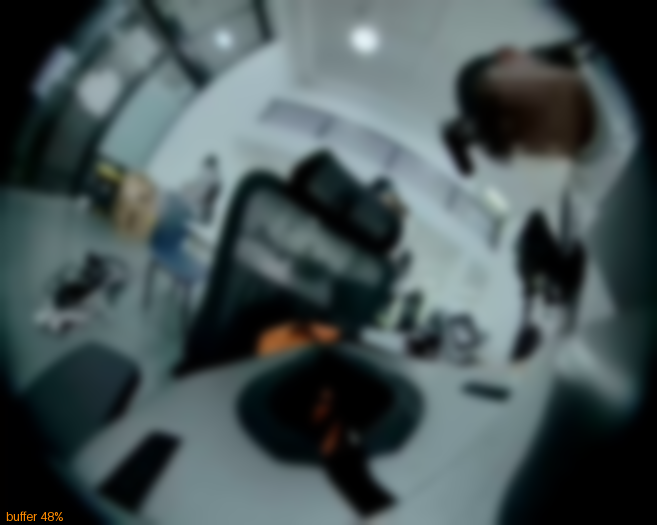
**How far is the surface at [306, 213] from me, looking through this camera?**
Roughly 0.386 metres from the viewpoint.

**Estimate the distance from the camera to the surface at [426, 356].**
Maybe 0.187 metres.

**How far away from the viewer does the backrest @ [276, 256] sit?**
Depth: 0.352 metres.

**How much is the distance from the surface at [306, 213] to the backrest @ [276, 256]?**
roughly 0.134 metres

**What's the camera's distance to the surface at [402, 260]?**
0.947 metres, roughly.

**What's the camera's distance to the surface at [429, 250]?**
3.904 metres or so.

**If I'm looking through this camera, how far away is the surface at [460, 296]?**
Roughly 5.117 metres from the viewpoint.

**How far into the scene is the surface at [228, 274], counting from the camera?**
The camera is 0.287 metres from the surface at [228, 274].

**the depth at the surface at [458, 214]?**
Close to 2.644 metres.

